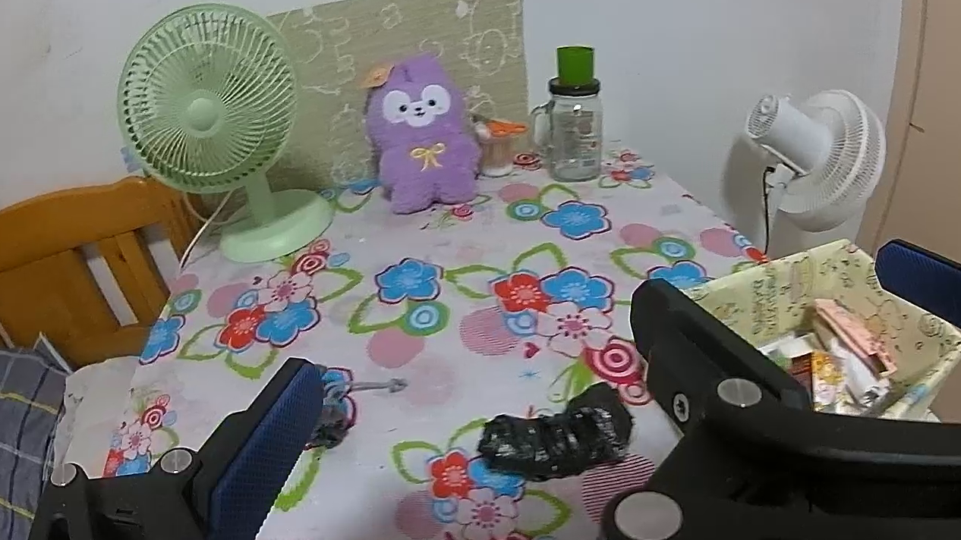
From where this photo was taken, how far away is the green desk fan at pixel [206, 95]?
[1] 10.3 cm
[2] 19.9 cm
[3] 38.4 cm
[3]
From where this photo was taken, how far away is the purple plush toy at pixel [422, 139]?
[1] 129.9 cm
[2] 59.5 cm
[2]
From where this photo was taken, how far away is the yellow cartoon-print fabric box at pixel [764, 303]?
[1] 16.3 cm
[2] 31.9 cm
[2]
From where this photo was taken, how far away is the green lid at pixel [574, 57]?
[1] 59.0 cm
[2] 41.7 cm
[1]
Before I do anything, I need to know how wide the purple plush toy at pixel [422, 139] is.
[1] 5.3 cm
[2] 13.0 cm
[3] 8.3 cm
[2]
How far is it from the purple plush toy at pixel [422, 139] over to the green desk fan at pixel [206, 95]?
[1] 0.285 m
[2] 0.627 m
[1]
